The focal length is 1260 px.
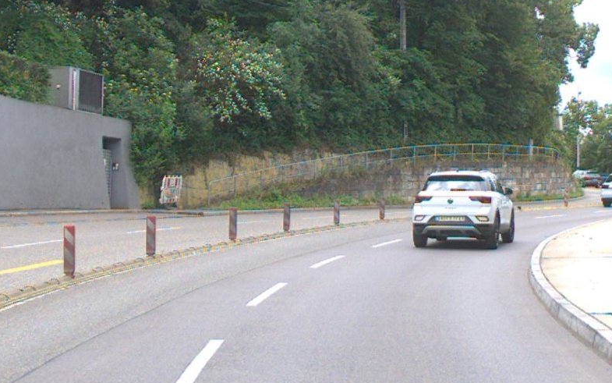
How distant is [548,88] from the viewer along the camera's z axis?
72.3m

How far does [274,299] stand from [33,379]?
623 cm

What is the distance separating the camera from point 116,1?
44.8 metres

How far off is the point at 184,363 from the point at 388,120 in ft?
157

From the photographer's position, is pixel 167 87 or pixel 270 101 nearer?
pixel 167 87

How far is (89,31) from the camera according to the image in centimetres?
4475

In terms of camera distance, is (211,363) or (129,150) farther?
(129,150)

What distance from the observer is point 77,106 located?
39820 millimetres

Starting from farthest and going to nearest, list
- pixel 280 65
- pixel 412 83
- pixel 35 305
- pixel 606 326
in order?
pixel 412 83, pixel 280 65, pixel 35 305, pixel 606 326

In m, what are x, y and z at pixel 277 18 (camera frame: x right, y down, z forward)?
(-1.18, -7.07, 53.83)

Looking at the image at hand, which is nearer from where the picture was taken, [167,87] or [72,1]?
[167,87]

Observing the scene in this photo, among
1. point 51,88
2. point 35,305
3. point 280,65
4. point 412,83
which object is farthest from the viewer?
point 412,83

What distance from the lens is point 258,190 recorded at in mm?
46433

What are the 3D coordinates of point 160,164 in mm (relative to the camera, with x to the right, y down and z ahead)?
(-4791, -859, 41986)

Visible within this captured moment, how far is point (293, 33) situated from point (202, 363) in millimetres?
41582

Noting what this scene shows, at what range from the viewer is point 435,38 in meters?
59.9

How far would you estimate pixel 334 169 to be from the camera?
5127cm

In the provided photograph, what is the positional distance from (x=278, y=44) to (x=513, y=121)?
64.6 ft

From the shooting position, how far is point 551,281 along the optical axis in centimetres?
1660

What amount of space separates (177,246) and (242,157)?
2330cm

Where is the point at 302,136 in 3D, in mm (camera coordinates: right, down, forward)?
(-128, -2150, 51274)

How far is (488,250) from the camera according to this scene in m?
25.6

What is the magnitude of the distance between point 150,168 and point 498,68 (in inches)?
1161
